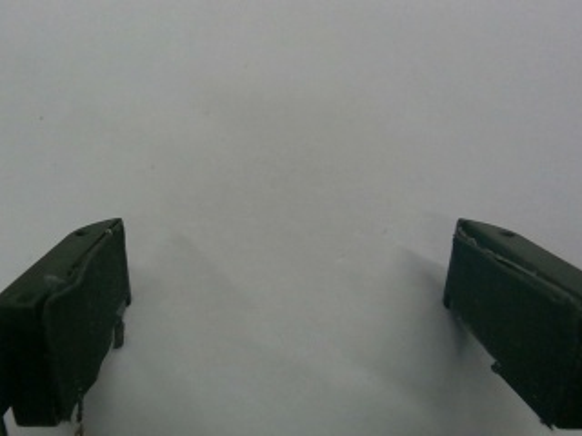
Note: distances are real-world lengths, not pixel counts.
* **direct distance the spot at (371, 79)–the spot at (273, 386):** 4 inches.
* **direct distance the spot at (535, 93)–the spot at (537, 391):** 5 inches.
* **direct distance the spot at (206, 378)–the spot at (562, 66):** 6 inches.
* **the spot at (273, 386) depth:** 4 inches.
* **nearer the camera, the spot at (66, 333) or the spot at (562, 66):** The spot at (66, 333).
